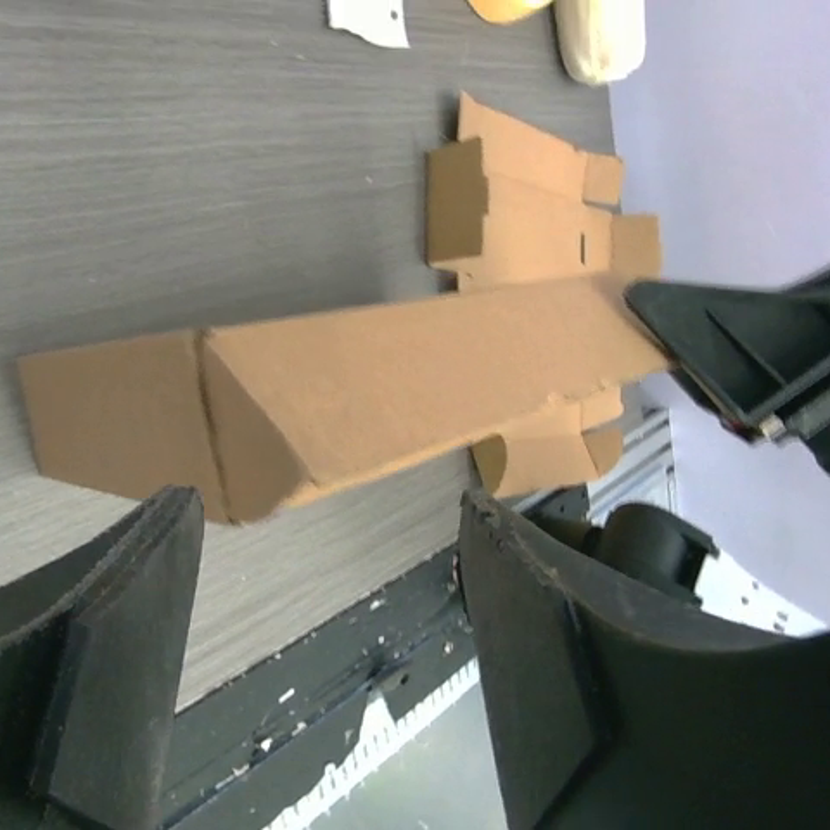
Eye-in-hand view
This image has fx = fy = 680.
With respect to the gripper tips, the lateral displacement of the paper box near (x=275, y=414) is 1.5 cm to the left.
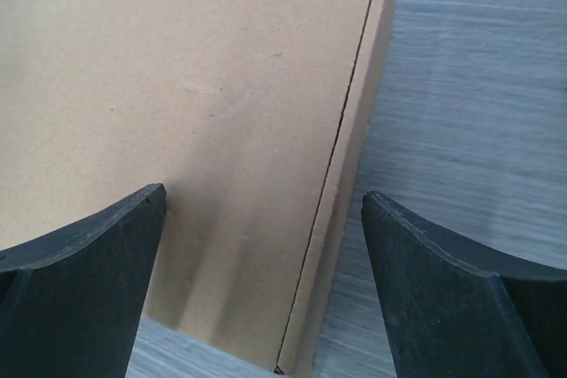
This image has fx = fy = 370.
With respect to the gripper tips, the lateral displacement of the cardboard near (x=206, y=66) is 2.4 cm to the left.
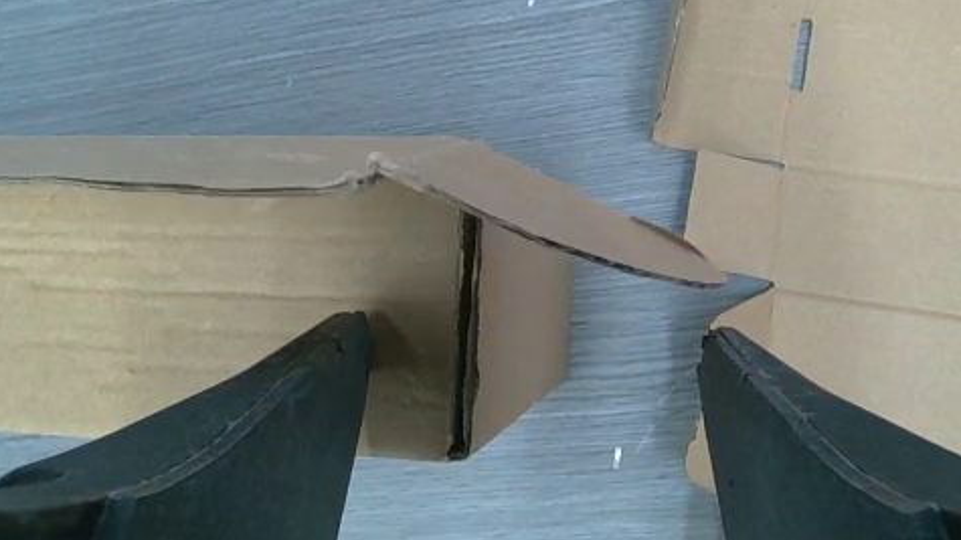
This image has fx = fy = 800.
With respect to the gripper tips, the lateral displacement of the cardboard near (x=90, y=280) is 8.7 cm to the left.
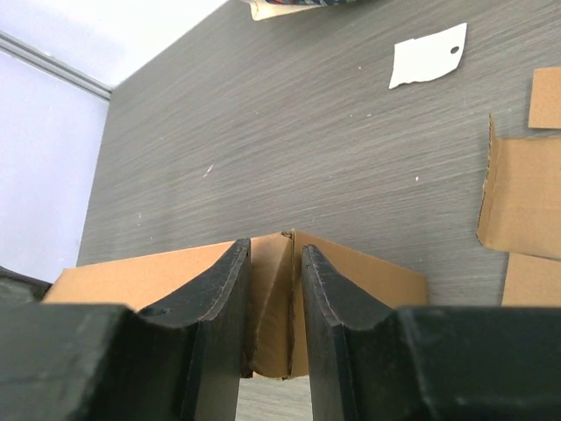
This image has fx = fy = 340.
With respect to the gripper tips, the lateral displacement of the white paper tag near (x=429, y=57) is 14.1 cm to the right.
